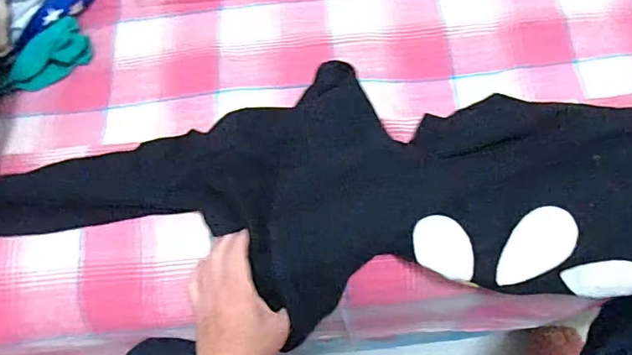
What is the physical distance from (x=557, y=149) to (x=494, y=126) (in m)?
0.070

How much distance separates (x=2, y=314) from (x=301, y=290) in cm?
33.5

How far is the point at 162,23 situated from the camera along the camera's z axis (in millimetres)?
675

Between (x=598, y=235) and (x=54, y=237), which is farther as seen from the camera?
(x=54, y=237)

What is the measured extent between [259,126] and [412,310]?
27.5cm

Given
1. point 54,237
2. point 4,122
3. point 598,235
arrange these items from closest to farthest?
1. point 598,235
2. point 54,237
3. point 4,122

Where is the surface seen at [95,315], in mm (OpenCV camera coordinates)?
(-232, 147, 529)

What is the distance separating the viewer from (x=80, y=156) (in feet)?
1.911

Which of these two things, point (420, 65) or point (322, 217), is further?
point (420, 65)

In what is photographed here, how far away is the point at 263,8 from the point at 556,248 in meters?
0.471

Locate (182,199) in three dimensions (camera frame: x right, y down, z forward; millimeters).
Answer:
(-140, 24, 530)

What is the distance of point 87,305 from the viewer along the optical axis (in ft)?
1.740

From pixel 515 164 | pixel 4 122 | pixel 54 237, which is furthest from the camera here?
pixel 4 122

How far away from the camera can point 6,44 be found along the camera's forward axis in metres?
0.649

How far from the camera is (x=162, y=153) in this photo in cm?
56.7

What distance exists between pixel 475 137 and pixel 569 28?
0.689ft

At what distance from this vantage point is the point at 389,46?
603 millimetres

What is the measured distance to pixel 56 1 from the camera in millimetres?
667

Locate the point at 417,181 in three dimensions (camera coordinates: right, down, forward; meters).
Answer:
(0.110, 0.005, 0.511)

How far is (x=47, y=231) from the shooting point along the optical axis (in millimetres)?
551

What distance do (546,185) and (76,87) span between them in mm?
575

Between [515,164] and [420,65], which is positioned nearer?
[515,164]

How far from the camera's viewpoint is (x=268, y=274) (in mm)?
469
